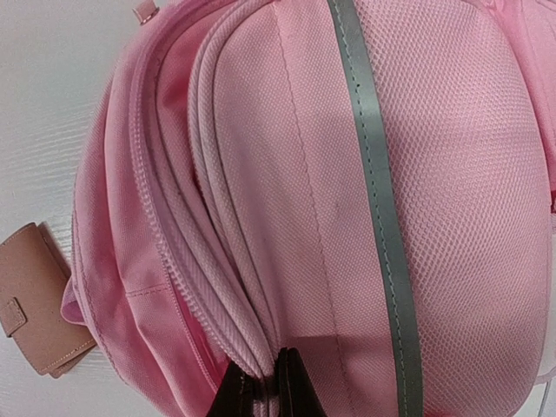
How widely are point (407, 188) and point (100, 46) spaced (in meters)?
0.25

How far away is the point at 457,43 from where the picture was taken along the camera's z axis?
10.4 centimetres

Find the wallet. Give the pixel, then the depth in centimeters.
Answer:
(30, 304), 16.7 centimeters

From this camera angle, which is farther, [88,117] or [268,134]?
[88,117]

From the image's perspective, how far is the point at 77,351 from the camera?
0.568ft

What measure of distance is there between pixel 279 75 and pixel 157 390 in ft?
0.52

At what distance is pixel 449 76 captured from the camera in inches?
4.13

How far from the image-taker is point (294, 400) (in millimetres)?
63

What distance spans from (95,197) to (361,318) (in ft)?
0.44

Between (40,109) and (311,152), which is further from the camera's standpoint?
(40,109)

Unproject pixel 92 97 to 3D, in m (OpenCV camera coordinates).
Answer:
(-0.142, -0.089, 0.197)

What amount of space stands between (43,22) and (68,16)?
0.03m

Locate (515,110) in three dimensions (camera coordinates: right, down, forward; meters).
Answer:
(0.115, -0.046, 0.103)

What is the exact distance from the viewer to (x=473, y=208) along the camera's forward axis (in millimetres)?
105

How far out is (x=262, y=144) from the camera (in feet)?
0.36

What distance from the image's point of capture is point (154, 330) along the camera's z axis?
130 mm

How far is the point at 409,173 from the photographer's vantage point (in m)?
0.11

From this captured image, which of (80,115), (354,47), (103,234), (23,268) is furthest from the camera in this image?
(80,115)
